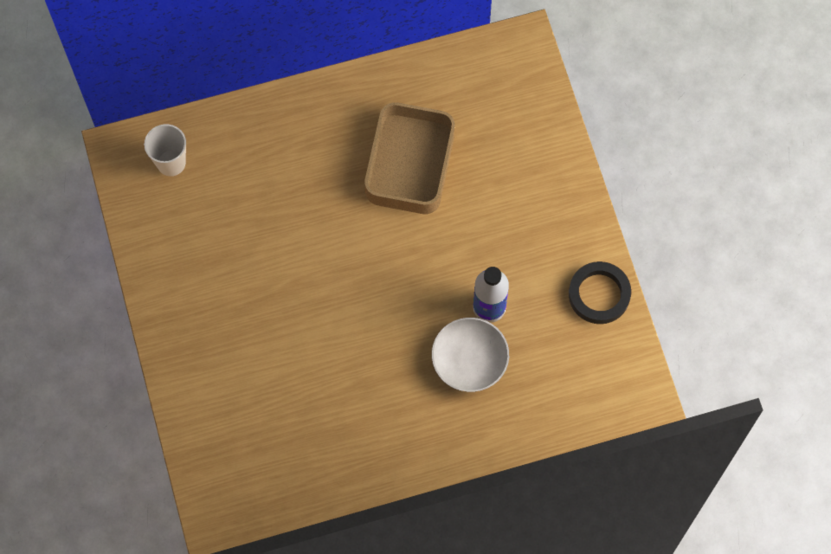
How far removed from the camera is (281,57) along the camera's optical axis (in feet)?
14.089

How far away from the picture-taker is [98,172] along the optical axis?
3588mm

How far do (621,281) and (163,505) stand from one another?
4.040 feet

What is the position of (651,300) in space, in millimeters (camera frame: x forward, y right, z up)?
(4323, 520, -52)

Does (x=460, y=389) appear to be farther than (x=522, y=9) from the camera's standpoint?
No

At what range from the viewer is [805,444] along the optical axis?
4216 mm

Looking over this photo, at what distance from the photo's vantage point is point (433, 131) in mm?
3610

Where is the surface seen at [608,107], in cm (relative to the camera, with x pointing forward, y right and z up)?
(447.4, 44.1, 38.6)

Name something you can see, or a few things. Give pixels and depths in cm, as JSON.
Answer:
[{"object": "bottle", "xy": [490, 294], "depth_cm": 336.5}]

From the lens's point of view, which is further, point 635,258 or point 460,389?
point 635,258

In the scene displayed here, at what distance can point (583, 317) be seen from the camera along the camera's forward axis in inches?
137.07

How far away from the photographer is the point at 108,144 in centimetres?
360.6

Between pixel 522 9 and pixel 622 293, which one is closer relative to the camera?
pixel 622 293

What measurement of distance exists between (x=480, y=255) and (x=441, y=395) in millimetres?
269

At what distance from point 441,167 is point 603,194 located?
0.300 metres

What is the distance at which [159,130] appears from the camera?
3528 mm

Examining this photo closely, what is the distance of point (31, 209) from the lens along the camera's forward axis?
4398 mm

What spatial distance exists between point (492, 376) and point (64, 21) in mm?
1153
